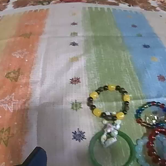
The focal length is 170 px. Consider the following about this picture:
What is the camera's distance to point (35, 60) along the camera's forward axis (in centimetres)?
36.7

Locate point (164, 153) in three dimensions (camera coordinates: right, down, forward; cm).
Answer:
(13.0, 11.5, 23.2)

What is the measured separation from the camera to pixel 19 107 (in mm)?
287

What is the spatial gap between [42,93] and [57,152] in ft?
0.384

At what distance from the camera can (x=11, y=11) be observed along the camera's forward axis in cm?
55.1

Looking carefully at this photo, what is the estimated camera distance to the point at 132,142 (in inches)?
9.78

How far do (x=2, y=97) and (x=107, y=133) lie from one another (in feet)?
0.691

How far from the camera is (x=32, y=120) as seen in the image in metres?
0.271

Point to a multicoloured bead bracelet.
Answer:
[152, 113]

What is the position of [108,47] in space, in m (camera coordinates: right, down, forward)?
(0.062, -0.089, 0.407)

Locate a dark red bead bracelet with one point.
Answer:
(164, 147)

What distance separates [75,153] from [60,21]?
0.394 meters

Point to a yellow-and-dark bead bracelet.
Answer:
[109, 102]

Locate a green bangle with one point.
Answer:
[112,152]

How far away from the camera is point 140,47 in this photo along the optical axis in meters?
0.416

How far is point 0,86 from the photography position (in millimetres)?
319

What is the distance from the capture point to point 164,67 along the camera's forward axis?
0.367 metres

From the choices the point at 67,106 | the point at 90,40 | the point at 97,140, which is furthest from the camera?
the point at 90,40

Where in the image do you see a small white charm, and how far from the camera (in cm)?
(109, 133), 25.5 cm

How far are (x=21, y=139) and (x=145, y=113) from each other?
0.221 metres

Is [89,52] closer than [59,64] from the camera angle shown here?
No

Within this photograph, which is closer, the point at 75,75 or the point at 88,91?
the point at 88,91
